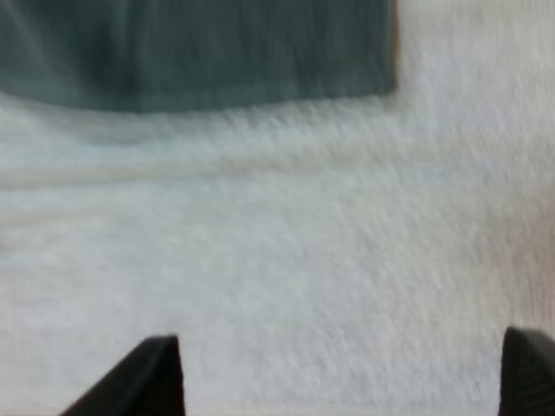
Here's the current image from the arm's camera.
### Compute the depth of the flat towel at (x=179, y=13) in camera coordinates.
[a] 361 mm
[b] 216 mm
[c] 130 mm
a

### Compute the depth of the surface at (x=521, y=113) in camera coordinates.
[a] 581 mm
[b] 311 mm
b

### Compute the depth of the surface at (x=420, y=36) in camera coordinates.
[a] 157 mm
[b] 467 mm
[c] 325 mm
[d] 226 mm
c

### Compute the depth of the surface at (x=472, y=76) in camera coordinates.
[a] 317 mm
[b] 1406 mm
[c] 2960 mm
[d] 668 mm
a

